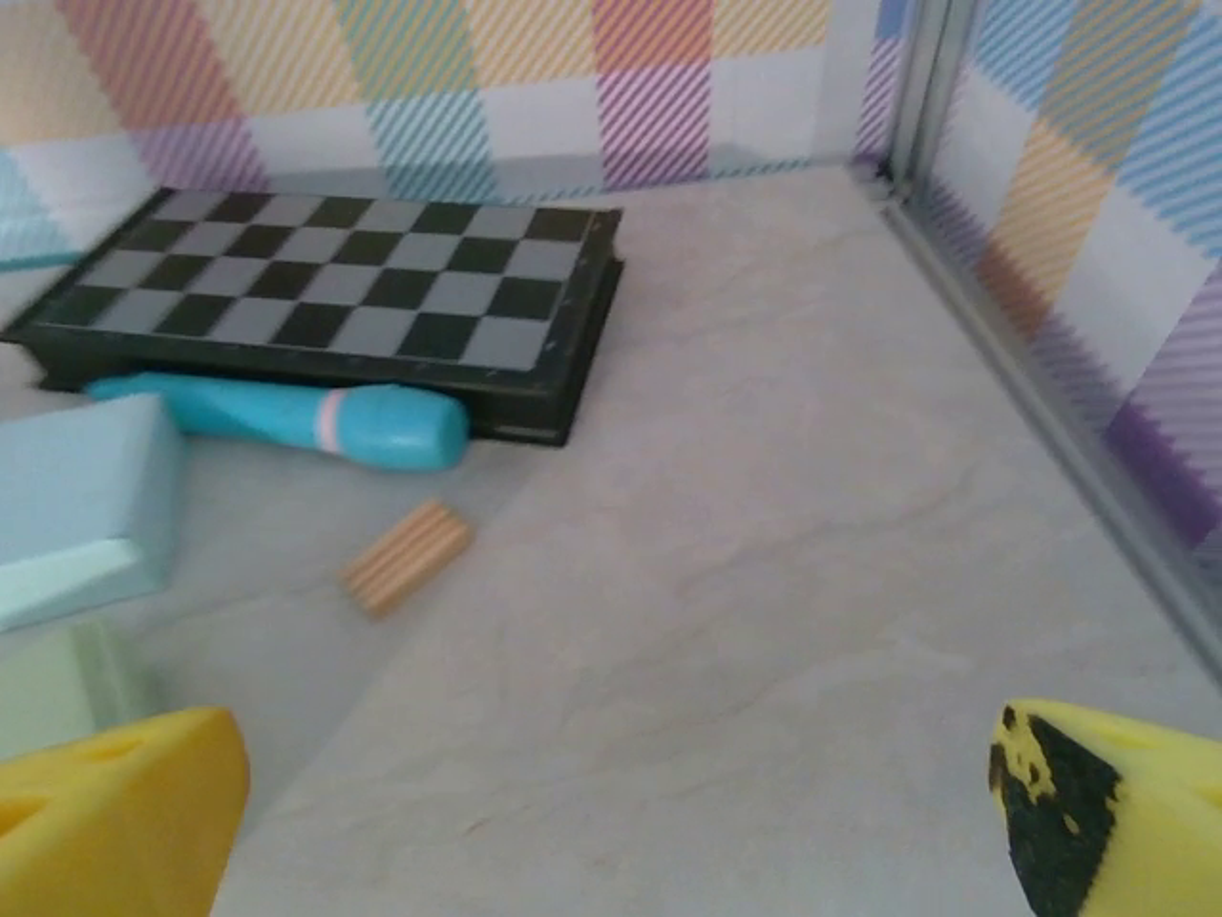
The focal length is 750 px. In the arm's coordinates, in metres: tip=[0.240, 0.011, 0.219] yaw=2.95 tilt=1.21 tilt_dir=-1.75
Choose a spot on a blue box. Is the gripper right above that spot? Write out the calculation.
Blue box: at (77, 497)
Spot straight below the gripper: below the picture
Offset right in the picture ~ -0.262 m
Offset up in the picture ~ 0.193 m
Picture right, in the arm's axes = (cos(yaw), sin(yaw)) = (cos(2.95), sin(2.95)) = (-0.982, 0.190)
Picture up, in the arm's axes = (-sin(yaw), cos(yaw)) = (-0.190, -0.982)
Move = offset right * picture right + offset up * picture up = -0.262 * (-0.982, 0.190) + 0.193 * (-0.190, -0.982) = (0.221, -0.239) m
Goal = tip + move = (0.240, 0.011) + (0.221, -0.239) = (0.461, -0.228) m
Length of the move = sqrt(0.221**2 + (-0.239)**2) = 0.326 m
Lined up (within 0.02 m)? 0.326 >= 0.02, so no
